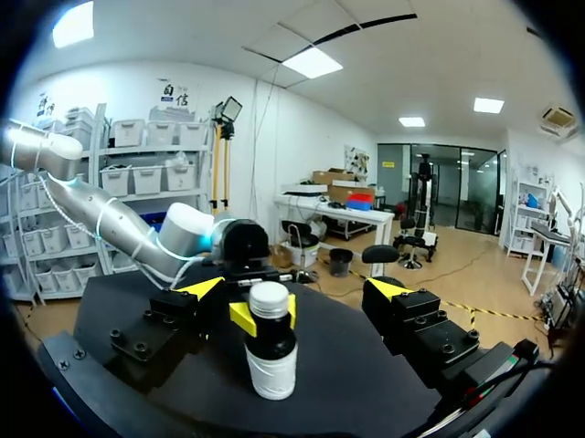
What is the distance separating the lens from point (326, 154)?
11.316 feet

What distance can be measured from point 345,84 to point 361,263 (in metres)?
2.589

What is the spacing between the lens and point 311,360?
274 mm

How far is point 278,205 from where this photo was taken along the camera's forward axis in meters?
2.736

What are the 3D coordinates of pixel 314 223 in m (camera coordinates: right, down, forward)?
(0.264, 0.056, 2.982)

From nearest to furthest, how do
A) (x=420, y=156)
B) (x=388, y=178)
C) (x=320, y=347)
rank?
(x=320, y=347) → (x=420, y=156) → (x=388, y=178)

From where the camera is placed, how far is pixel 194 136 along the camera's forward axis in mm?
1488

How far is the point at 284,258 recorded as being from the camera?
2207mm

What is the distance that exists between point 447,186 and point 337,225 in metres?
3.228

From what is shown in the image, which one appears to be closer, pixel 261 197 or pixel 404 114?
pixel 261 197

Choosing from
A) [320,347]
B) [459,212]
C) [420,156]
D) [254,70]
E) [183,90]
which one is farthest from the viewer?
[420,156]

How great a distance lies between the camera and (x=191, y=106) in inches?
67.83

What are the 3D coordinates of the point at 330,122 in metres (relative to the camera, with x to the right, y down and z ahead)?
(0.638, -1.898, 3.405)

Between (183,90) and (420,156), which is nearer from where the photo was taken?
(183,90)

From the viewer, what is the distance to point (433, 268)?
200.1cm

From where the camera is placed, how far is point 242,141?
7.523ft

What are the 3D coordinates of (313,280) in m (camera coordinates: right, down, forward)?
(0.167, 0.635, 1.927)

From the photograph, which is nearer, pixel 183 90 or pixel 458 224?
pixel 183 90

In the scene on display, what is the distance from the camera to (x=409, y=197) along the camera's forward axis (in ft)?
14.872

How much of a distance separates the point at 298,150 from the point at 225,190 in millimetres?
1522

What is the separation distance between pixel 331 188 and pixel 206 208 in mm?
1934

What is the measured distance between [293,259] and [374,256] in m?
1.159

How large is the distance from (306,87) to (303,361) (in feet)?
10.621
